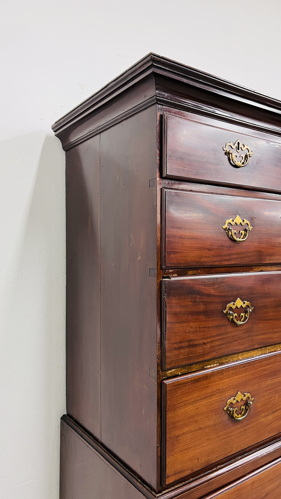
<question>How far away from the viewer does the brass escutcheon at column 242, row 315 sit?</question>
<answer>Approximately 125 cm</answer>
